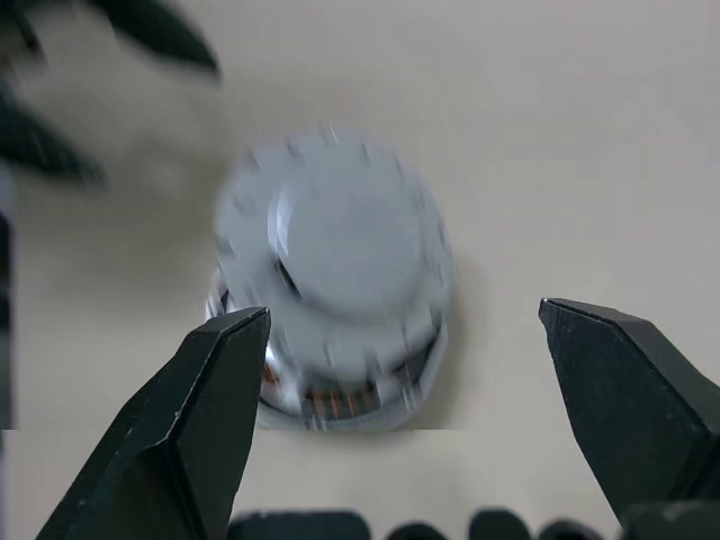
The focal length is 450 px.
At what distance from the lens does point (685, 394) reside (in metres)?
0.061

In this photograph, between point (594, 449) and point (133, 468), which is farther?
point (594, 449)

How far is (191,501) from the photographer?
61 mm

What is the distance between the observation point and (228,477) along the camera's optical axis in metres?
0.073

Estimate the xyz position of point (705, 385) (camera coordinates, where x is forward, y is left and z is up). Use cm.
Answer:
(6.3, -5.1, -1.7)

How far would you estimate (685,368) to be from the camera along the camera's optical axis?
6.6 cm

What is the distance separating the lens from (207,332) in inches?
3.09

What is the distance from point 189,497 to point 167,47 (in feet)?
0.655

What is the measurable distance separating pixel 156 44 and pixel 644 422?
0.738 ft

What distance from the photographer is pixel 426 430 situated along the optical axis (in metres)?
0.169

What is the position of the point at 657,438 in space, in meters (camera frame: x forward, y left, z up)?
(0.064, -0.044, -0.024)

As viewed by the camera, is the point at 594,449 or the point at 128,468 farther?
the point at 594,449

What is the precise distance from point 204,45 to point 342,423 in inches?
6.83

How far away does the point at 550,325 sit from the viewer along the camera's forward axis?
98mm

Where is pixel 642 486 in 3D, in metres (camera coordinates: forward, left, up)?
(0.066, -0.044, -0.033)

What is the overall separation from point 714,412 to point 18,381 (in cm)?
22.7

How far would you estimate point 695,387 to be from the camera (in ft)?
0.205

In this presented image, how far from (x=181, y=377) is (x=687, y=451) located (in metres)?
0.072

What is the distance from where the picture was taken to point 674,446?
0.200ft
